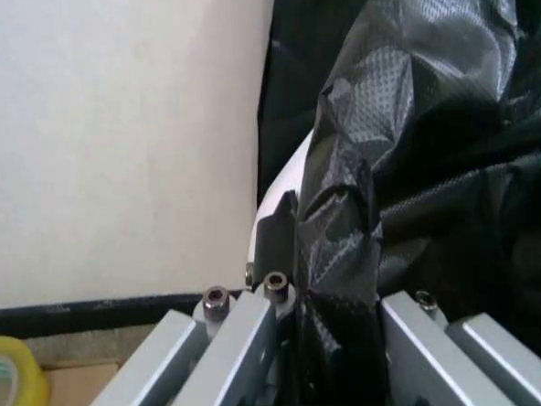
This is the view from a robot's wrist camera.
Estimate the real-world distance between the spot at pixel column 91, row 380 and the spot at pixel column 225, row 52. Roughly is fine.
36 centimetres

Would you say the spot at pixel column 225, row 52 or the spot at pixel column 510, row 386 is farther from the camera?
the spot at pixel column 225, row 52

Camera distance of the spot at pixel column 217, row 140? Roughly is fine.
36 centimetres

depth check: the spot at pixel column 76, row 138 vs the spot at pixel column 307, row 278, which is farther
the spot at pixel column 76, row 138

camera to the spot at pixel column 91, row 380 distance pls
Roughly is fine.
39 centimetres

